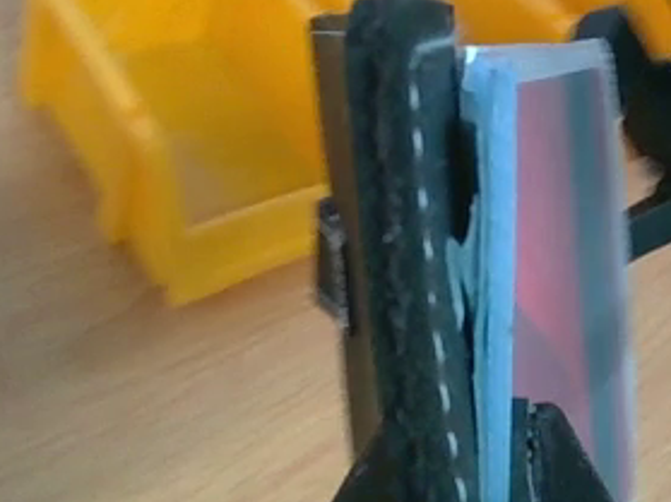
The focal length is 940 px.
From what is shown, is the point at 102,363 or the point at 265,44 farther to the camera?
the point at 265,44

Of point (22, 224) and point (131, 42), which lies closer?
point (22, 224)

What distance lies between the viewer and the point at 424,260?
7.0cm

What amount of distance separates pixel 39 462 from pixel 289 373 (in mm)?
101

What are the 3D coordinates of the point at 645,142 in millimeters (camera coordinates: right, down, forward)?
(81, -28, 239)

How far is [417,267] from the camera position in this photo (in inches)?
2.77

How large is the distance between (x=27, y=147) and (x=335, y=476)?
0.680ft

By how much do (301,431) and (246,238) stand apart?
81mm

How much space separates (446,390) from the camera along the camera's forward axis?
0.071 metres

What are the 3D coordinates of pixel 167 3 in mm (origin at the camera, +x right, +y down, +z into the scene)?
(-87, -129, 492)

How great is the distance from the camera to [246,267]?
0.405 metres

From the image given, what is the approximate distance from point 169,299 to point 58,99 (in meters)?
0.112

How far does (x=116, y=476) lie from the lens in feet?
1.198

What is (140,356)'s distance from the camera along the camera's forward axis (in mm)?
399

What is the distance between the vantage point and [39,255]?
1.368 ft

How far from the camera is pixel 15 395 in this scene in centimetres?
37.5
